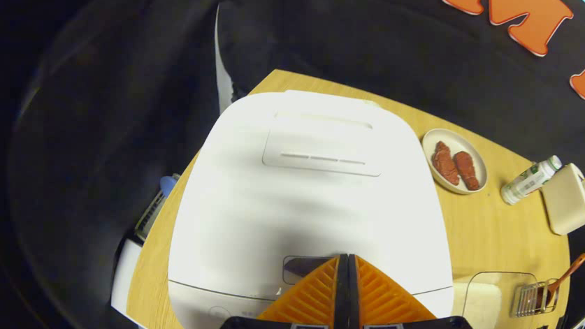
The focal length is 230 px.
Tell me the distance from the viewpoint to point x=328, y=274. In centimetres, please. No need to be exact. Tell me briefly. Around 12 cm.
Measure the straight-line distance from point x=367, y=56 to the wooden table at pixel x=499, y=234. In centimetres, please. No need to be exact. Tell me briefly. Best guess: 61 cm.
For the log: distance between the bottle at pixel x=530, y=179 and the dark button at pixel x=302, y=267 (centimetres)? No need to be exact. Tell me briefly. Straight line: 55 cm.
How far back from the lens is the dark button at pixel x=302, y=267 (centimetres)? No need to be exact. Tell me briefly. The camera is 14 cm from the dark button at pixel x=302, y=267.
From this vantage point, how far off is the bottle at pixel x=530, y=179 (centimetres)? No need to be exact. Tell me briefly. It's 29 cm away.
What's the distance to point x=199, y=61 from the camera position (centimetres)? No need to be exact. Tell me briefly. 76 cm.
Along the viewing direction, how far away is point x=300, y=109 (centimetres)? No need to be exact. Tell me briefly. Roughly 24 cm from the viewpoint.
